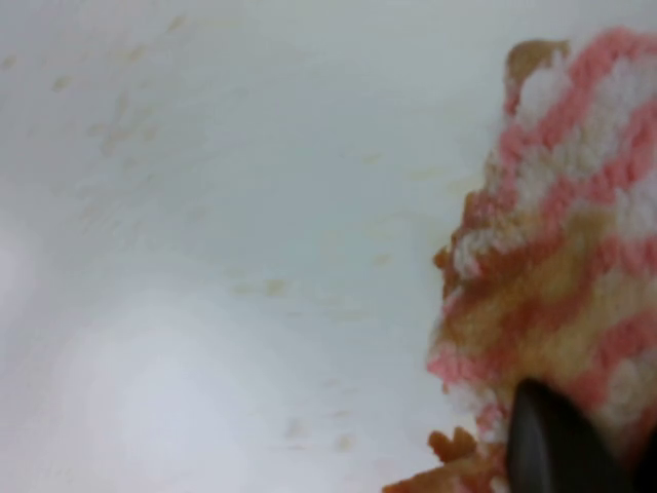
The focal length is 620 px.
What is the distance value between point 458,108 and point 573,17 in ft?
0.126

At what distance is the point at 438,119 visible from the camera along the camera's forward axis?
185 mm

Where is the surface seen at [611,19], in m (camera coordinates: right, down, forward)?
(0.080, -0.064, 0.171)

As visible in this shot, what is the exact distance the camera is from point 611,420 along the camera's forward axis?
0.330 ft

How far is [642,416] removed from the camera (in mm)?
97

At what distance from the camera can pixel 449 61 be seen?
184mm

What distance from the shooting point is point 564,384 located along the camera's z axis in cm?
11.0

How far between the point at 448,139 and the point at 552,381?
0.303ft

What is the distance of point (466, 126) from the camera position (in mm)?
182

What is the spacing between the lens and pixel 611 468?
82mm

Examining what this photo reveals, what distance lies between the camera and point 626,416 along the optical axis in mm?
99

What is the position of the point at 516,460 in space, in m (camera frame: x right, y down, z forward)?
(0.034, 0.036, 0.109)

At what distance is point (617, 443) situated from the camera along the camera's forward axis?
99mm

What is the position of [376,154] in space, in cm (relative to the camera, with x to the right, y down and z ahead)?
(1.7, -3.1, 19.2)
